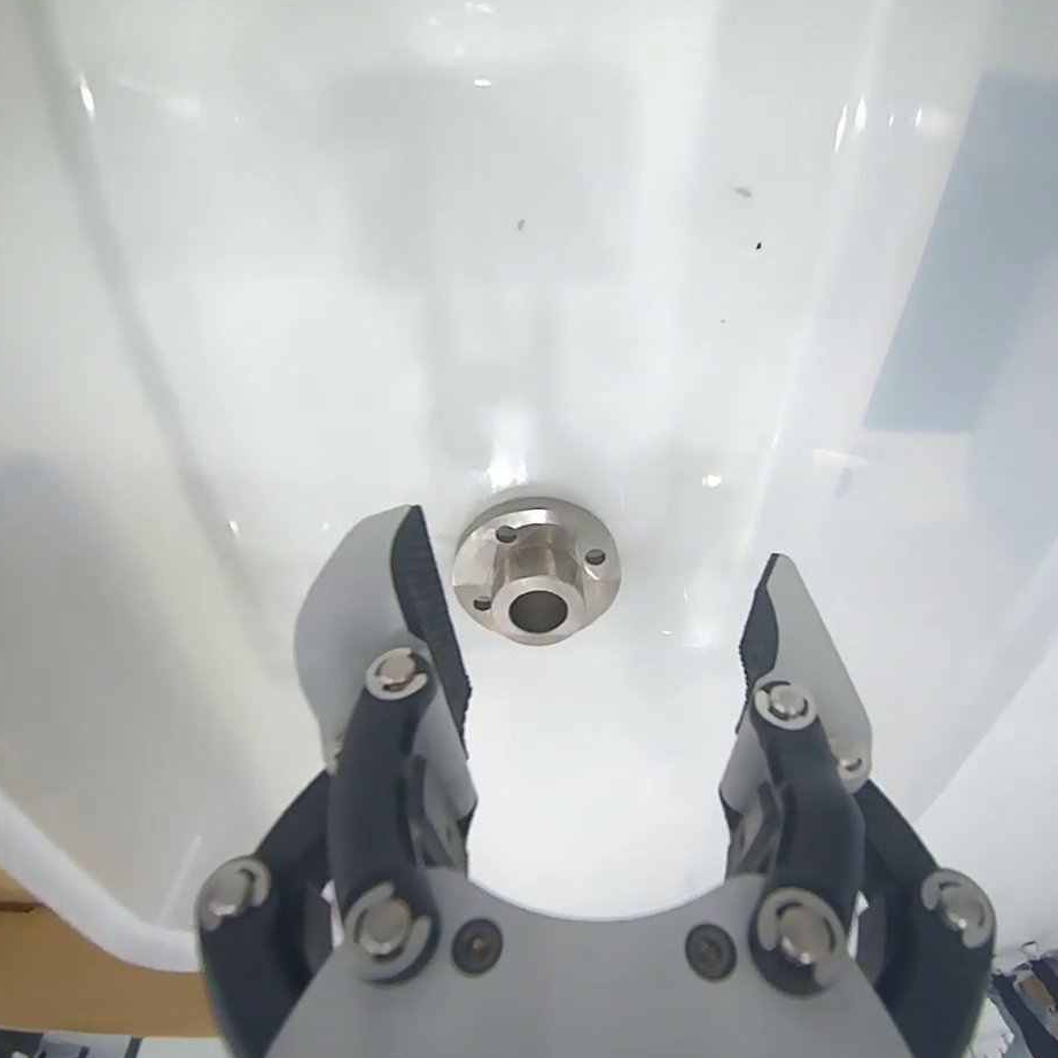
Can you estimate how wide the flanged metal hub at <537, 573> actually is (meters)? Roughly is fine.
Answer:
0.05 meters
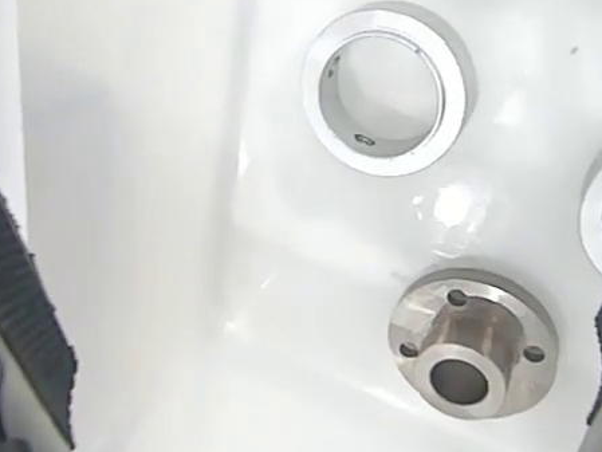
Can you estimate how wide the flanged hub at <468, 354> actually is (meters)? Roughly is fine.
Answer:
0.06 meters
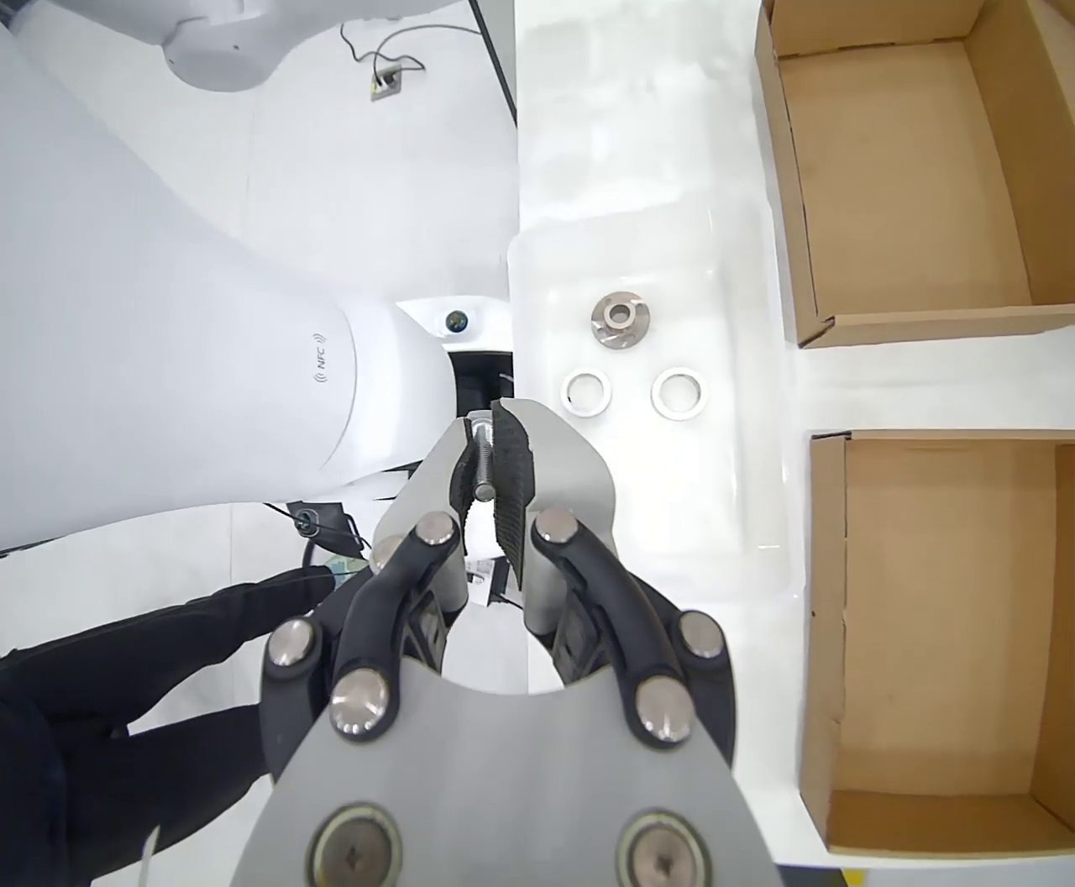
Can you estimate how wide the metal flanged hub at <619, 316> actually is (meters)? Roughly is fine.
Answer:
0.06 meters
